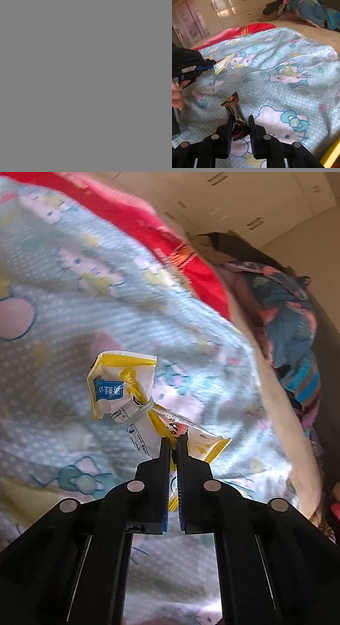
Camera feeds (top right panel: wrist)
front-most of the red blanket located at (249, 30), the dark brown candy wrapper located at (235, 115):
the dark brown candy wrapper
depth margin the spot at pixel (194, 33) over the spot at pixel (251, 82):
251cm
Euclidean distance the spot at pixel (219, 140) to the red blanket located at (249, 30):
69cm
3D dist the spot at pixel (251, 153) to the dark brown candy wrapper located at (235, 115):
7cm
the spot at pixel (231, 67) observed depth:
33cm
